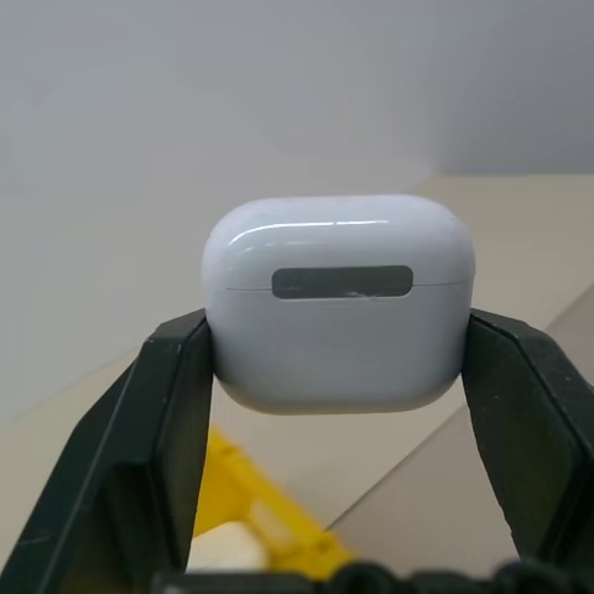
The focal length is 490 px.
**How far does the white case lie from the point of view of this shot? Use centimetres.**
8.5

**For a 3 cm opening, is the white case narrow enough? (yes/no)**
No.

